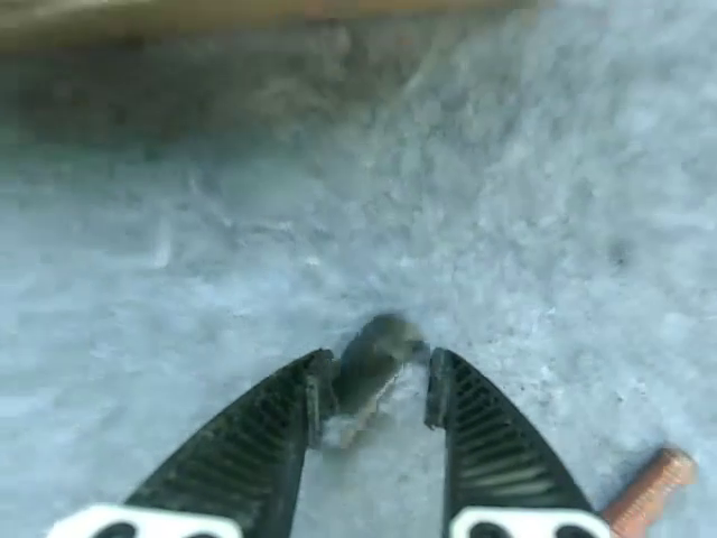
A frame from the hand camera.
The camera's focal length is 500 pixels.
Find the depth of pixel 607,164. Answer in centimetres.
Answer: I'd say 11.2 cm.
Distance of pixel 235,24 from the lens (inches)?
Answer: Somewhere near 4.4 in.
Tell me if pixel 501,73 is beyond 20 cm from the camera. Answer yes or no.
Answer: No
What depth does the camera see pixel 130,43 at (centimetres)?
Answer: Somewhere near 11.6 cm.
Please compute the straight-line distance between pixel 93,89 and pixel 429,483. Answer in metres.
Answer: Around 0.132 m.
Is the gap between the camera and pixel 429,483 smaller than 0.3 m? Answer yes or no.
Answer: Yes
